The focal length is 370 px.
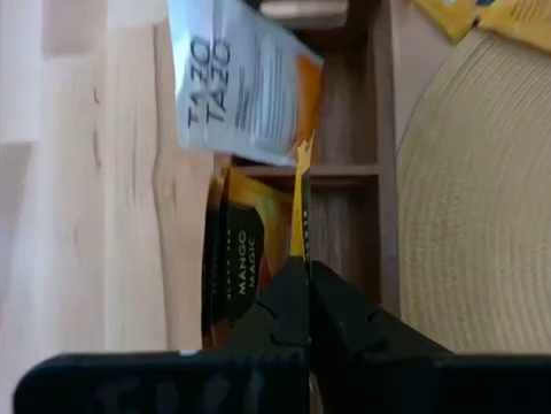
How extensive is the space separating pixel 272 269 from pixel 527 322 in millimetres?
138

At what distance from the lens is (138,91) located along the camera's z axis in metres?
0.227

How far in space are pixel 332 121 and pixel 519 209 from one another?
10.9cm

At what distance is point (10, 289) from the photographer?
0.221 metres

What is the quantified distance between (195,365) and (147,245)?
0.627 ft

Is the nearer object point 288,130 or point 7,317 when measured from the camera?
point 288,130

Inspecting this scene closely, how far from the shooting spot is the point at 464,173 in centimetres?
19.8

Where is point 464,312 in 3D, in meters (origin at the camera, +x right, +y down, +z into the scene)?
(0.097, 0.054, 0.190)

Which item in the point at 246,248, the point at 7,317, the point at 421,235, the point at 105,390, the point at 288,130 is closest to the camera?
the point at 105,390

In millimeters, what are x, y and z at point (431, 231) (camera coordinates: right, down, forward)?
(83, 13, 197)

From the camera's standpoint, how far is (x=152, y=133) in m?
0.223

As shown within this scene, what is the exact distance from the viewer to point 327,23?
183 millimetres

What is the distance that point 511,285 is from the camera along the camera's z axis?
0.189 m

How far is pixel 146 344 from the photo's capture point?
20.8 centimetres

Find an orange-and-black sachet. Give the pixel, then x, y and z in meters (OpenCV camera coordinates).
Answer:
(239,259), at (-0.013, 0.019, 0.136)

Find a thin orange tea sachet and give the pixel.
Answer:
(300, 207)

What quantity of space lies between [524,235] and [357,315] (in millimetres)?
164

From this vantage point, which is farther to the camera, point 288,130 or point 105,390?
point 288,130

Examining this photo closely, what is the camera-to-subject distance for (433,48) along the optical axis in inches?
8.21
